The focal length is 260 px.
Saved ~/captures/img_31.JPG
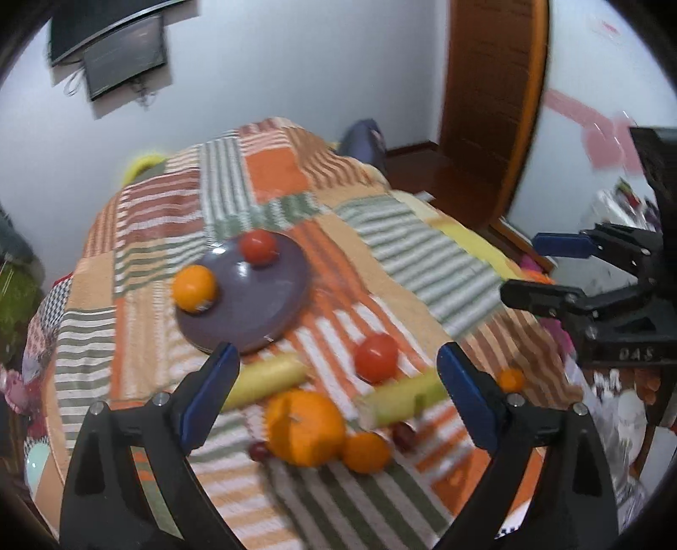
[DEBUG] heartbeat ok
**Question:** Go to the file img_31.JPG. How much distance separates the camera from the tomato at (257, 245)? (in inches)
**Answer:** 12.6 inches

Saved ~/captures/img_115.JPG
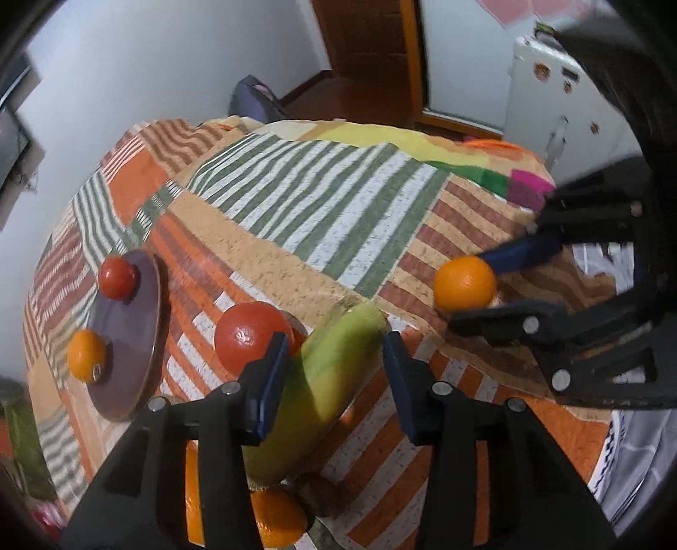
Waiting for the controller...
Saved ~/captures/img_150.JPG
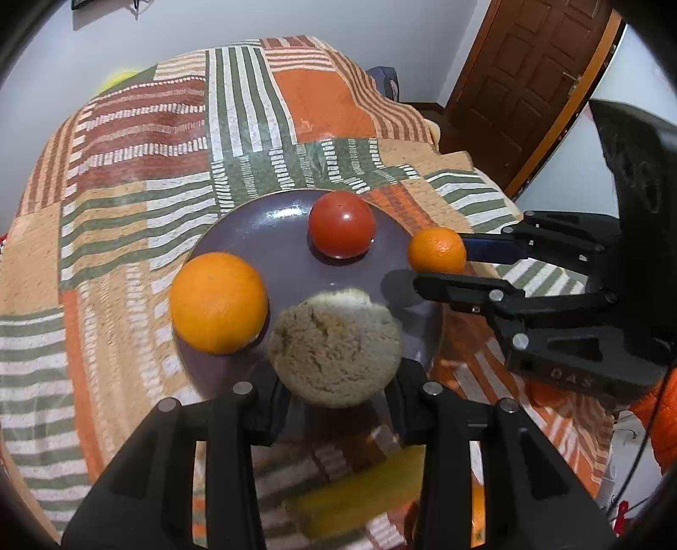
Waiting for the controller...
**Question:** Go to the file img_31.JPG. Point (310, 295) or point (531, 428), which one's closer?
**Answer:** Point (531, 428)

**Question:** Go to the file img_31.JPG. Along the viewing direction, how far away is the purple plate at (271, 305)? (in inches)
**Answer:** 11.8 inches

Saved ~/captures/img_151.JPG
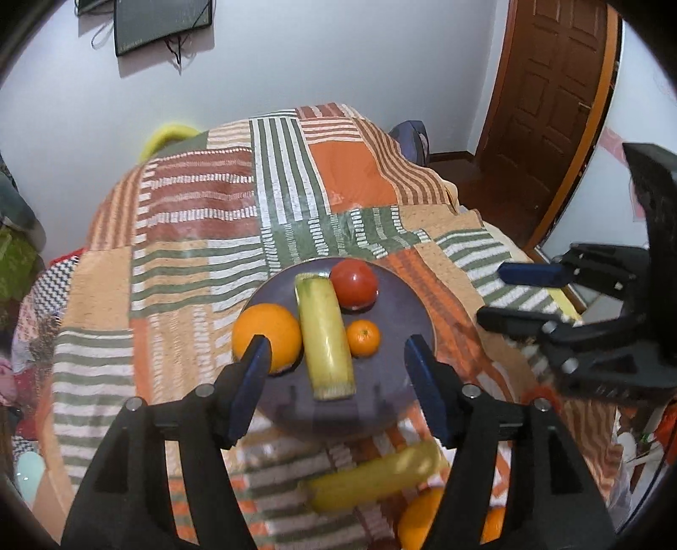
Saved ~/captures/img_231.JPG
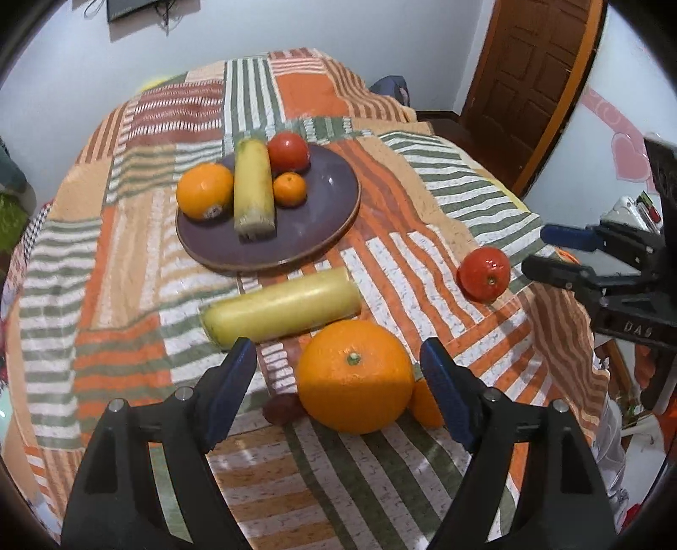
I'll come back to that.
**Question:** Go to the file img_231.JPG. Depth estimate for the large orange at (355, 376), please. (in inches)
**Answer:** 4.6 inches

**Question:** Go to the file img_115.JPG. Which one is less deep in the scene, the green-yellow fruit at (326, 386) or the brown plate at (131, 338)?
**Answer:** The green-yellow fruit

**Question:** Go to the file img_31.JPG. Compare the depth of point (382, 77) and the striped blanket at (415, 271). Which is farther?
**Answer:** Point (382, 77)

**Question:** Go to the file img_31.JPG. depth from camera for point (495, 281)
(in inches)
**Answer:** 11.4 inches

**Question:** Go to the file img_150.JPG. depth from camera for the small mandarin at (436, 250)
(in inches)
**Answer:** 5.0 inches

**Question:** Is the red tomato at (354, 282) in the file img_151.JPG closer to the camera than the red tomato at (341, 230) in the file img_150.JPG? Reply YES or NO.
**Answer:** NO

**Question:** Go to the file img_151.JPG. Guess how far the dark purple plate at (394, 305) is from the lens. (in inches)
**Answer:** 10.3 inches

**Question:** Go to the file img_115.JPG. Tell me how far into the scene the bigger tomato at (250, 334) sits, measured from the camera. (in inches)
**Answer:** 4.6 inches

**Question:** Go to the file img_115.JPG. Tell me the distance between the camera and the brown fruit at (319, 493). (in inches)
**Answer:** 3.4 inches

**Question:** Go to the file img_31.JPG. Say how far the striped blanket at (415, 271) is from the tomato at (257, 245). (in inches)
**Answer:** 8.0 inches

